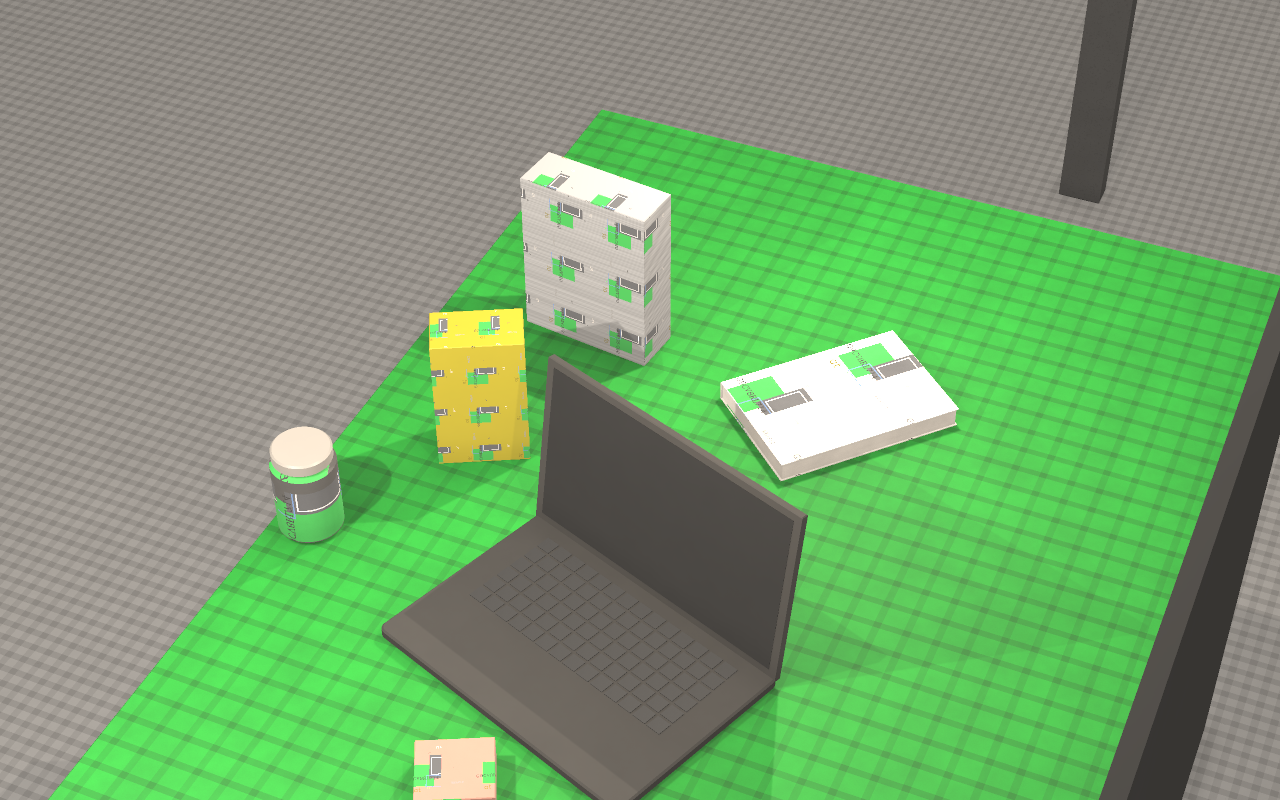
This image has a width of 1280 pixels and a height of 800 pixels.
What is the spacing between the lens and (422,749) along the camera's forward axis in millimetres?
2033

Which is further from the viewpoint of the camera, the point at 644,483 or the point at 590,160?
the point at 590,160

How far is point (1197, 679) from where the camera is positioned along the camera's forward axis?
94.07 inches

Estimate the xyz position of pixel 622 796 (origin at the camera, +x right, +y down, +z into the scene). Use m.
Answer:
(-0.016, 0.365, 2.011)

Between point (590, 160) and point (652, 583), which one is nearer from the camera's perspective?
point (652, 583)

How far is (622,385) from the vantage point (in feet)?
8.07

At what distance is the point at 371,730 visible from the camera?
2087mm

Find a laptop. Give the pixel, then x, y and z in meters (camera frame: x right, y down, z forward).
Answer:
(617, 599), at (-0.023, 0.200, 2.197)

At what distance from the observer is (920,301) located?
2571mm

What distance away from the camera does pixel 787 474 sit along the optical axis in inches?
92.22

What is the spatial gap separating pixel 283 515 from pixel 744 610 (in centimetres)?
49.7

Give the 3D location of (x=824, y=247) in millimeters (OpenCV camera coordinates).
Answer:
(224, -185, 2650)

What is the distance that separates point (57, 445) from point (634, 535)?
1717 millimetres

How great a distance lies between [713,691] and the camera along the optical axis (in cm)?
210.6

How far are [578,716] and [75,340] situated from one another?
2.00 m

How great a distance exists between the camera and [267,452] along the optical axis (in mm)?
3594

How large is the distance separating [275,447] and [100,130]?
7.404 feet

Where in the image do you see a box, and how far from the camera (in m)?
(597, 257), 2.420 m

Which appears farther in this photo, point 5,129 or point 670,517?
point 5,129
